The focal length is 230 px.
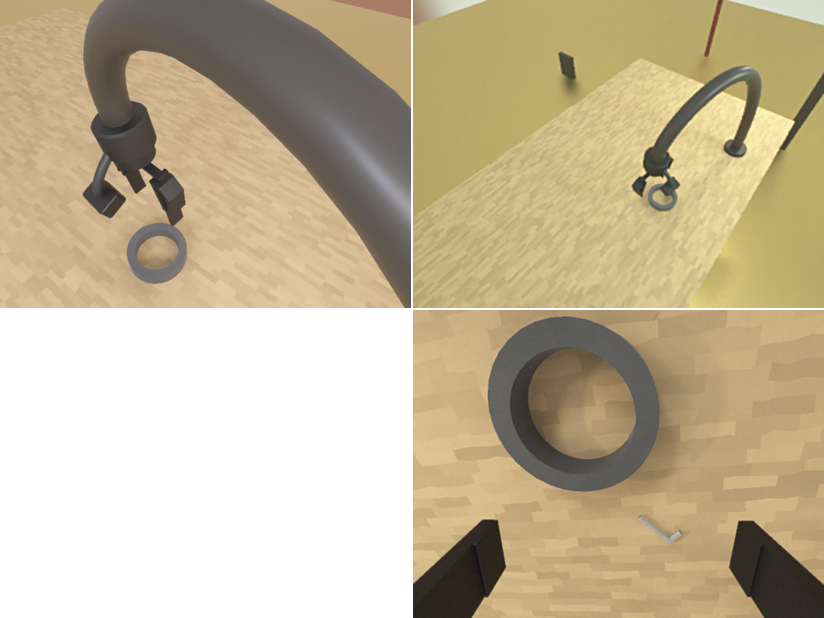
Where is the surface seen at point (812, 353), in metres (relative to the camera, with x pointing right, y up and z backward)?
(0.110, 0.063, -0.132)

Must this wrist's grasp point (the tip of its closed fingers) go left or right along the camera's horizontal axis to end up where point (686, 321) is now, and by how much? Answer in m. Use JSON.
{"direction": "right", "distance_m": 0.038}

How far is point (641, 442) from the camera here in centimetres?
14.1

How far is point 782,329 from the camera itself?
0.422ft

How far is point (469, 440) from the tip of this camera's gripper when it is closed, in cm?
15.2

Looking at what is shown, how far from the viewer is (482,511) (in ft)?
0.693

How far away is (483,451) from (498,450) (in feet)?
0.041

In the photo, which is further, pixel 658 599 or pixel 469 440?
pixel 658 599

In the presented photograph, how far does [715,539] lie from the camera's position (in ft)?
0.648

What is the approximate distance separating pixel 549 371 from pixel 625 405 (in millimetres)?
55

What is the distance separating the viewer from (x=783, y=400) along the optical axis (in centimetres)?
14.4

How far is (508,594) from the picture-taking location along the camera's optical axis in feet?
0.862

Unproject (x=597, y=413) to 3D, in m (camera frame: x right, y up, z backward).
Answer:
(-0.015, 0.035, -0.160)

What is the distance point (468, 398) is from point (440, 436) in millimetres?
44

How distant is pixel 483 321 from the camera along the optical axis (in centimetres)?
14.3

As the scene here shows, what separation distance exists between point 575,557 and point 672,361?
18.9 cm

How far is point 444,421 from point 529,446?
0.255ft

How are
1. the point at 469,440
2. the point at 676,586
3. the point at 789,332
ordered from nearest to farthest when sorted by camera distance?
the point at 789,332 → the point at 469,440 → the point at 676,586

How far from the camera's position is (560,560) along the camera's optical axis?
0.229 metres

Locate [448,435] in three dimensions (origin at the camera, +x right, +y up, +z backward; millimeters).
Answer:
(-132, 22, -181)

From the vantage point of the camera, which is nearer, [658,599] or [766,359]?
[766,359]

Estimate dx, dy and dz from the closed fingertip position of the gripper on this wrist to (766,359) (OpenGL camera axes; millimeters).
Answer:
(86, 95, -39)

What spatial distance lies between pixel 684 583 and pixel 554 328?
0.234m

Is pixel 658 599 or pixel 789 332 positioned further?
pixel 658 599

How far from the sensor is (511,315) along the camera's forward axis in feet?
0.459

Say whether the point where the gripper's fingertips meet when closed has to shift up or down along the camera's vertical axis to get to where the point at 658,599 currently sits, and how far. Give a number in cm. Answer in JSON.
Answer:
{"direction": "down", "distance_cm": 10.5}

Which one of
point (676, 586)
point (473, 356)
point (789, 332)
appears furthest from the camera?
point (676, 586)
